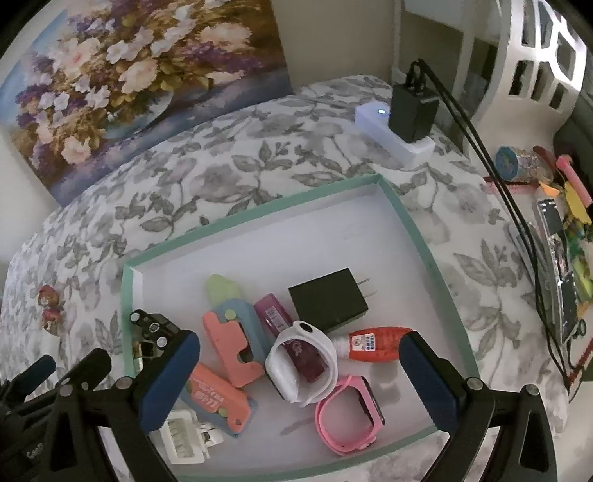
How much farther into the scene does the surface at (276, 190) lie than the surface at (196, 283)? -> approx. 0.045 metres
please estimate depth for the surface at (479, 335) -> approx. 0.162 metres
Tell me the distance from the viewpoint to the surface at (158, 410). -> approx. 0.058 metres
